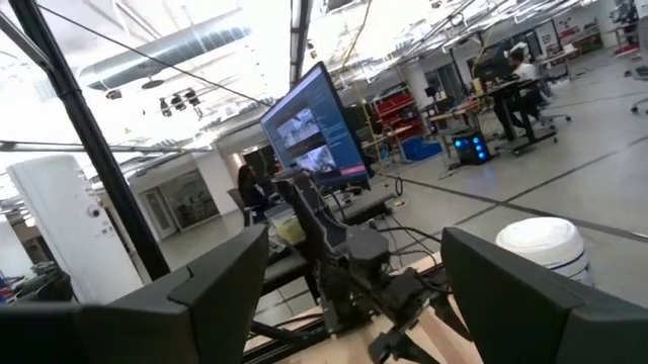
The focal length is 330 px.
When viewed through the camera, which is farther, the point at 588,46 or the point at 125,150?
the point at 588,46

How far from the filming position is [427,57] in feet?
17.565

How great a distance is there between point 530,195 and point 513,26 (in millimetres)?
3475

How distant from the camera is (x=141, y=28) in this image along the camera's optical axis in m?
3.577

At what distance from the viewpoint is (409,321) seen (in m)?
0.509

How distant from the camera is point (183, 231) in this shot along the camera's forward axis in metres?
5.267

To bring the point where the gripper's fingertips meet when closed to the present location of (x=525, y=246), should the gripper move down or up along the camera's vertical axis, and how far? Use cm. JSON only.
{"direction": "down", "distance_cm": 6.8}

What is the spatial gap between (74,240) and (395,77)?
506.3cm

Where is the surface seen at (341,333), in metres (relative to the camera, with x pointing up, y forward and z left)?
(-0.367, 0.809, -0.043)

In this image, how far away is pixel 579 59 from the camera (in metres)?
5.422

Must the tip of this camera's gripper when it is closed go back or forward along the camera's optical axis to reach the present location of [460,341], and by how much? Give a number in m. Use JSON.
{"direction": "forward", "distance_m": 0.519}

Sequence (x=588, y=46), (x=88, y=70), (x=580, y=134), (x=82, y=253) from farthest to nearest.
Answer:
(x=588, y=46)
(x=580, y=134)
(x=82, y=253)
(x=88, y=70)

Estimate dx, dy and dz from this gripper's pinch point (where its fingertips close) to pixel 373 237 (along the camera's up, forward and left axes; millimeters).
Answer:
(-67, 426, -69)

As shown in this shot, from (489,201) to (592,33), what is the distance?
3893mm

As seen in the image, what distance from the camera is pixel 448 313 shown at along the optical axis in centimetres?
50.9

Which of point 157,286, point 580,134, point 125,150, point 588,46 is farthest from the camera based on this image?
point 588,46

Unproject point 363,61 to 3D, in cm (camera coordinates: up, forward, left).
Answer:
(195.1, 520.8, -63.1)

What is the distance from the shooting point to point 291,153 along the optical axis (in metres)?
1.569

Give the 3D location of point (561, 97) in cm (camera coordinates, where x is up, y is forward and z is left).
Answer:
(149.8, 563.8, -409.7)

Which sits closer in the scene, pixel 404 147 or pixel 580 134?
pixel 580 134

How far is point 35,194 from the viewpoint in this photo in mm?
3595

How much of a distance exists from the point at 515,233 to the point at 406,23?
533.5 cm

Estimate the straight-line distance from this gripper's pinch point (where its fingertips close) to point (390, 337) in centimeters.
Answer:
44.3

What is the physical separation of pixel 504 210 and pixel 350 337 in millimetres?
2832

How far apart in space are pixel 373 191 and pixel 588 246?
5.440 ft

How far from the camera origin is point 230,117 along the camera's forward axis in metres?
5.040

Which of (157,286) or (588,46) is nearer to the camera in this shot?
(157,286)
